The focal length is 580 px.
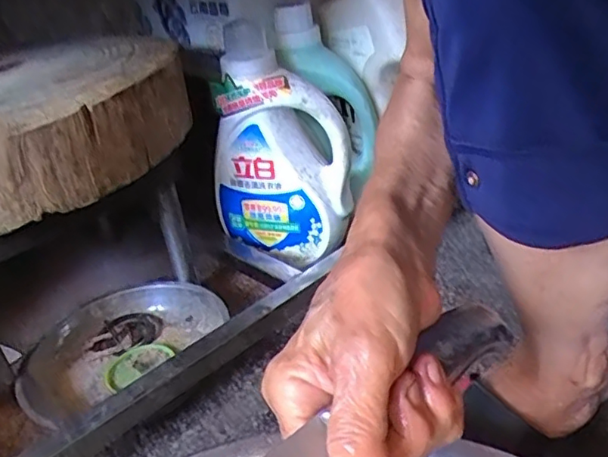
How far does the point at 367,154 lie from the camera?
790 millimetres

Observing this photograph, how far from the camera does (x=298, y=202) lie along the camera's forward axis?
69.9cm

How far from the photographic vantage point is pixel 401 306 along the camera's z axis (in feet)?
0.785

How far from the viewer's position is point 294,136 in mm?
683

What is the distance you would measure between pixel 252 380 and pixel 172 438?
9.8 centimetres

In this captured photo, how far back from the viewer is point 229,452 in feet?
1.213

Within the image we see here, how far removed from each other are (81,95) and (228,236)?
30.6 centimetres

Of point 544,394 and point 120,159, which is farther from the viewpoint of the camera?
point 120,159

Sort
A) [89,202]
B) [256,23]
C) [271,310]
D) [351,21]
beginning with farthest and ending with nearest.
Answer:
[351,21] → [256,23] → [271,310] → [89,202]

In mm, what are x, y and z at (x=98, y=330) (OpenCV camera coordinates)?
(-240, 119, 682)

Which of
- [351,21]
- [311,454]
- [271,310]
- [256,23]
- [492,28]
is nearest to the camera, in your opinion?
[311,454]

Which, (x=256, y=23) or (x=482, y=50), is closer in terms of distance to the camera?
(x=482, y=50)

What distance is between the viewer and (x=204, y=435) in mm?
543

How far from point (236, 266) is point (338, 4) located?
385 mm

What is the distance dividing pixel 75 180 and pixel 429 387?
36.9cm

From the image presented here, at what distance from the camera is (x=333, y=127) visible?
66.6 centimetres

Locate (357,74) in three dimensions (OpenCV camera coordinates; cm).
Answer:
(7.2, -20.7, 78.4)

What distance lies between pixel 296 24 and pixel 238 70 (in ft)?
0.422

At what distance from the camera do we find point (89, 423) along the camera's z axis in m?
0.473

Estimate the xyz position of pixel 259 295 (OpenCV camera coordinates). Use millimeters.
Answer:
(-55, 82, 712)

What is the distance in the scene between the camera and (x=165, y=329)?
68.1cm

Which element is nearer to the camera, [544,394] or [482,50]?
[482,50]

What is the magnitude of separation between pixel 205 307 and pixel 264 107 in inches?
9.40
